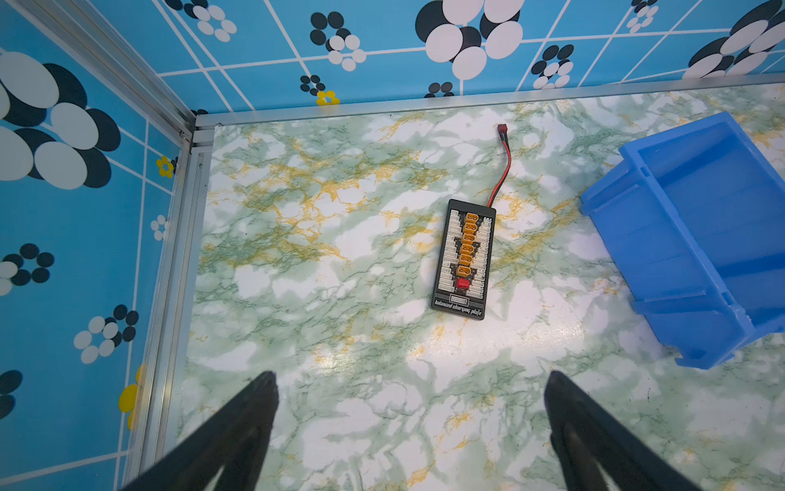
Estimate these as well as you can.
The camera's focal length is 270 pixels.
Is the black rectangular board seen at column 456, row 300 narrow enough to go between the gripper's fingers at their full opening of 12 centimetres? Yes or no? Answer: Yes
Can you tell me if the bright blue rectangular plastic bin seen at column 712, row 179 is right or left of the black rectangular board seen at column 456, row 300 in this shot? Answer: right
